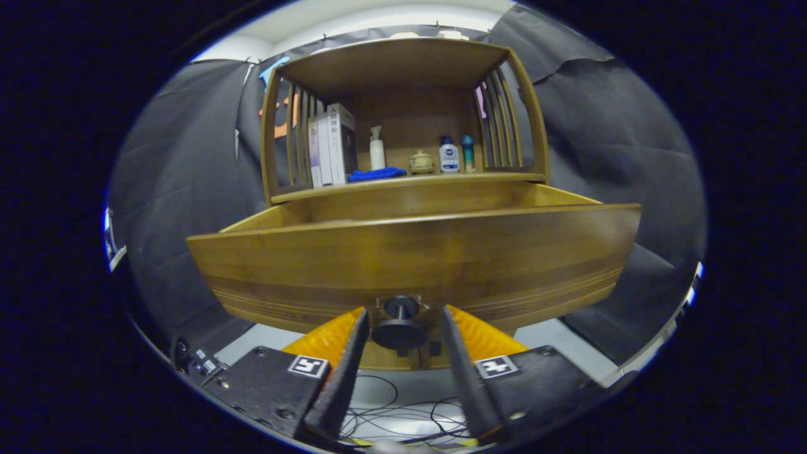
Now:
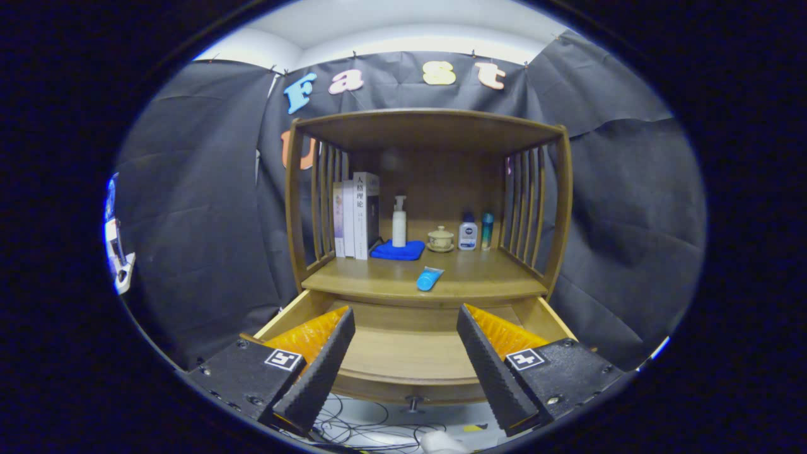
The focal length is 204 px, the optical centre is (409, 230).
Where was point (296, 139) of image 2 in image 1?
[277, 75]
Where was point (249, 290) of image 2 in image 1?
hidden
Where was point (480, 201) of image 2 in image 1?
[456, 129]
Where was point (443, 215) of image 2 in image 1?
[421, 143]
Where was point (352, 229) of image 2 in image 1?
[328, 155]
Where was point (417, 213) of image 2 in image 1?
[394, 144]
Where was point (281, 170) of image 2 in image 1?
[260, 141]
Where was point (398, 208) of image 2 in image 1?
[375, 138]
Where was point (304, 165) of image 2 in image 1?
[282, 131]
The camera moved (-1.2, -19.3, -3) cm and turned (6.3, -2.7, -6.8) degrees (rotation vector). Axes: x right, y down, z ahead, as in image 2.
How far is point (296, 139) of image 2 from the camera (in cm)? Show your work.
In image 1: (277, 75)
Lens distortion: too large to triangulate
Depth by eye: about 31.2 cm
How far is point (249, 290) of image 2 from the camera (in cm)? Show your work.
In image 1: hidden, so can't triangulate
Depth by eye: about 88.1 cm
